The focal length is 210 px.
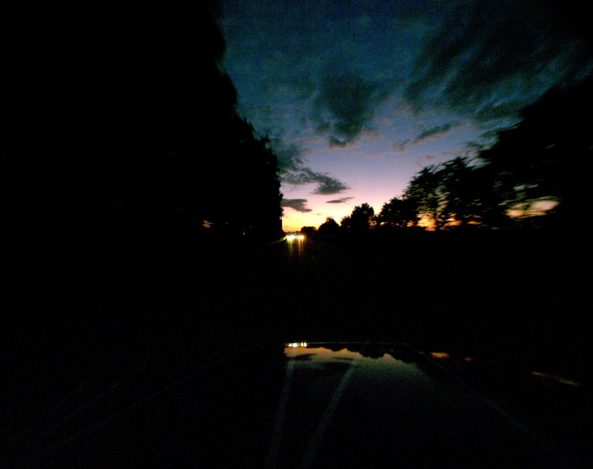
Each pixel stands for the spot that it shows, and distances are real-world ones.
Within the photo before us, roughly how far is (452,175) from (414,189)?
203 inches

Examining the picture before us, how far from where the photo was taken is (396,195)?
37.1m

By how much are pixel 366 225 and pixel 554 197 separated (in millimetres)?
43154

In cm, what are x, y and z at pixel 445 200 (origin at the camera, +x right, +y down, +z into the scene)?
(1948, -484, 2751)

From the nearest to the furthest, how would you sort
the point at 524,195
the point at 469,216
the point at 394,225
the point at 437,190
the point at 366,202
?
the point at 524,195
the point at 469,216
the point at 437,190
the point at 394,225
the point at 366,202

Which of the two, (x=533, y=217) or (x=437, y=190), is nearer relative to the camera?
(x=533, y=217)

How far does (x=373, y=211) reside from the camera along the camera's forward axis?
207ft

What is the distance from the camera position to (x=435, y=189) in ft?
101

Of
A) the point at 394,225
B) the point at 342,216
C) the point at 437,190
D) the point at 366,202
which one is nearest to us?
the point at 437,190

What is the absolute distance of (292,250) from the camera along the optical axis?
70.8 ft

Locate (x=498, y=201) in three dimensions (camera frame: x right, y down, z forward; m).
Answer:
(21.79, -3.78, 22.56)

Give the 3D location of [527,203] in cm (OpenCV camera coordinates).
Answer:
(2212, -315, 2003)

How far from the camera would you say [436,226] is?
31.3m

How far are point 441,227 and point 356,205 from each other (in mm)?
35597

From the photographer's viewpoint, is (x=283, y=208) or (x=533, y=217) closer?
(x=533, y=217)

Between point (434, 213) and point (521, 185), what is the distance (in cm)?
1021

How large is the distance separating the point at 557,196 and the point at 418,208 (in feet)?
46.9

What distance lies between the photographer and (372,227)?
6608 centimetres

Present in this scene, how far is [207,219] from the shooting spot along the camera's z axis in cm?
1490

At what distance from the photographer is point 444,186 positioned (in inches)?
1113

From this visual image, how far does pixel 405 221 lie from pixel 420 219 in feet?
8.27

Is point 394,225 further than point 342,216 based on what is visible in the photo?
No

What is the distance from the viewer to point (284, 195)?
127 feet
